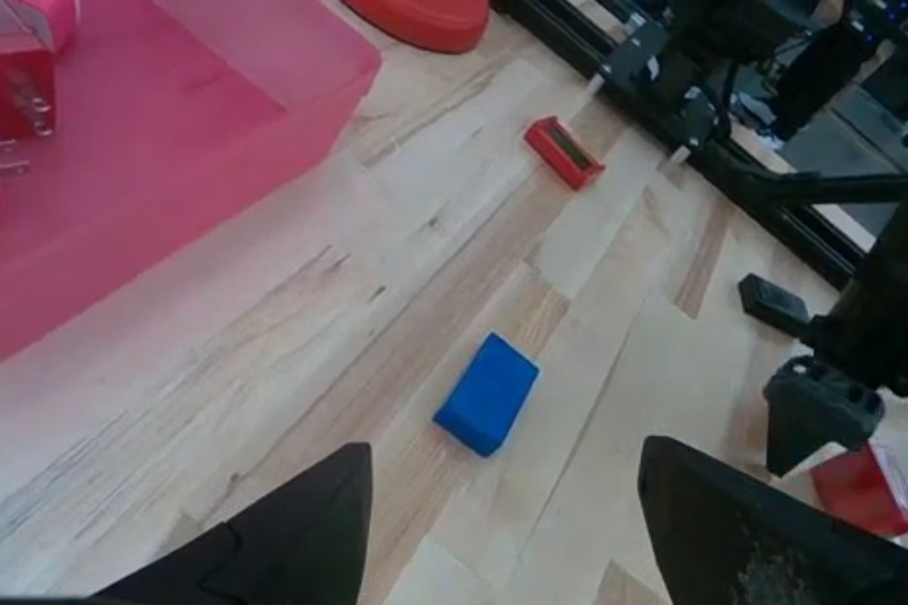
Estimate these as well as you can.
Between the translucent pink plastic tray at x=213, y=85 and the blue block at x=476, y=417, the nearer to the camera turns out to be the blue block.
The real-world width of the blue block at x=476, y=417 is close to 3.4 cm.
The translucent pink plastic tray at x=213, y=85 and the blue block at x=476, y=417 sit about 25.7 cm from each other.
